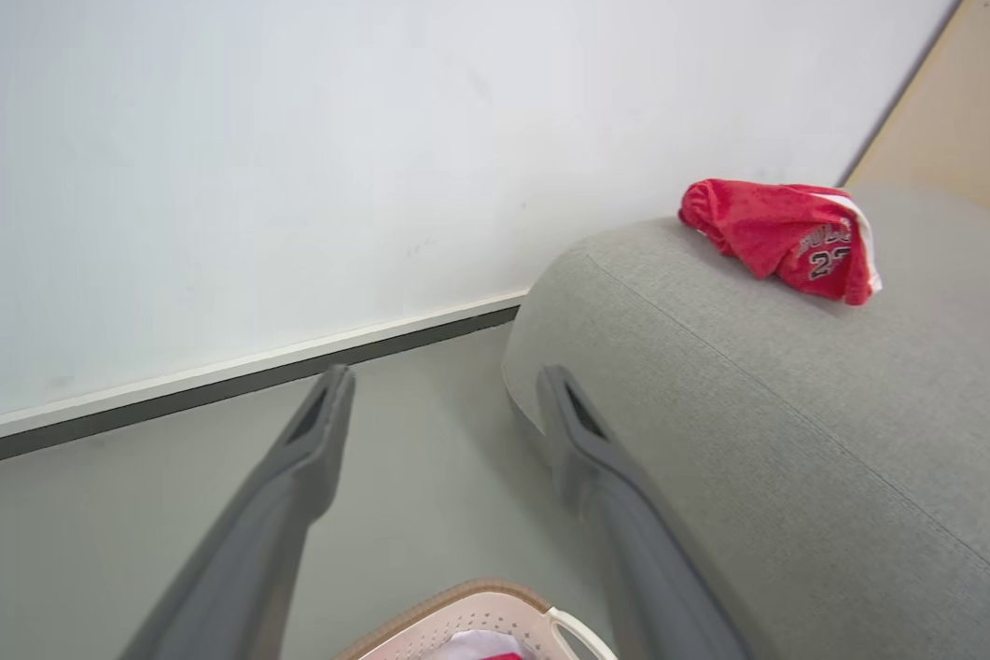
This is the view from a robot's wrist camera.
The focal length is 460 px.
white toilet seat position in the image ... not in the image
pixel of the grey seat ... (770, 435)
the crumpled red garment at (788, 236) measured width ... 8.6 cm
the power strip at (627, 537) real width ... not found
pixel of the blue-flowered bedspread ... no blue-flowered bedspread in view
